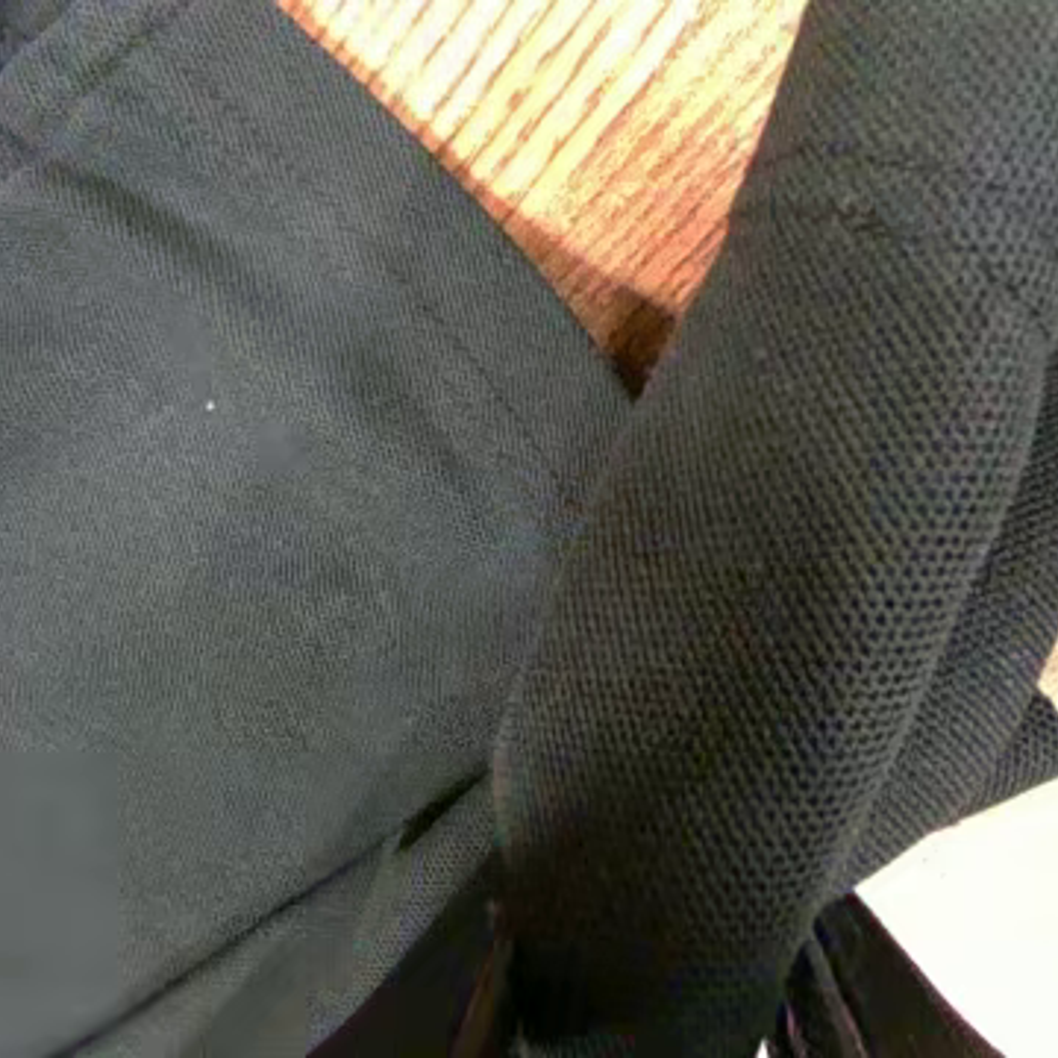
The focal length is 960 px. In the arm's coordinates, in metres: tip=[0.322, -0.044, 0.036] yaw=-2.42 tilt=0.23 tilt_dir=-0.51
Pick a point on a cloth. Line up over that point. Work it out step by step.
Cloth: pixel (265, 612)
Spot straight below the gripper: (671, 875)
Gap right in the picture ≈ -0.064 m
Gap up in the picture ≈ 0.012 m
Picture right, in the arm's axes = (cos(yaw), sin(yaw)) = (cos(-2.42), sin(-2.42)) = (-0.751, -0.661)
Picture up, in the arm's axes = (-sin(yaw), cos(yaw)) = (0.661, -0.751)
Move = gap right × picture right + gap up × picture up = -0.064 × (-0.751, -0.661) + 0.012 × (0.661, -0.751) = (0.056, 0.033) m
New position = tip + move = (0.322, -0.044) + (0.056, 0.033) = (0.378, -0.011) m
Distance to move = √(0.056² + 0.033²) = 0.065 m
Lined up already (within 0.02 m)? 0.065 ≥ 0.02, so no
